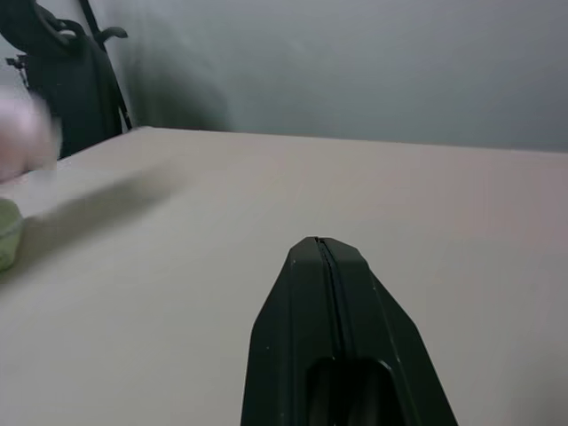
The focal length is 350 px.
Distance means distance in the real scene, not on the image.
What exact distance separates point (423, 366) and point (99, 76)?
97.1 centimetres

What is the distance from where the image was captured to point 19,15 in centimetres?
77.3

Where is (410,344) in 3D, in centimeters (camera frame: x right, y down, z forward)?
(2.4, 2.4, 6.3)

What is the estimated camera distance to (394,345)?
6.1 cm

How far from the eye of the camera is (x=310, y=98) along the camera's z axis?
33.25 inches

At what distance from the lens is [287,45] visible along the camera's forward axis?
0.809 metres

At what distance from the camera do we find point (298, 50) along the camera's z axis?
2.632ft

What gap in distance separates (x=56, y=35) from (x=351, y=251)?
0.989 metres

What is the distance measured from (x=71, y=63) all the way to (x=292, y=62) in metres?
0.532

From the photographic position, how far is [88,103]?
85.4cm

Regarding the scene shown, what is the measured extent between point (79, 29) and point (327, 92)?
60.8cm

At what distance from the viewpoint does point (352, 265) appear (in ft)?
0.246

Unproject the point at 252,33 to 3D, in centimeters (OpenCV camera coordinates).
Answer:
(-6.0, -43.0, 83.3)

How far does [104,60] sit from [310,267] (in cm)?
96.4

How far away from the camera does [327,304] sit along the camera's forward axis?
0.214ft

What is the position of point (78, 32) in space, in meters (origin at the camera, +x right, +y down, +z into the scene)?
(-0.474, -0.431, 0.827)

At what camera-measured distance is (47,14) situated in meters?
0.797
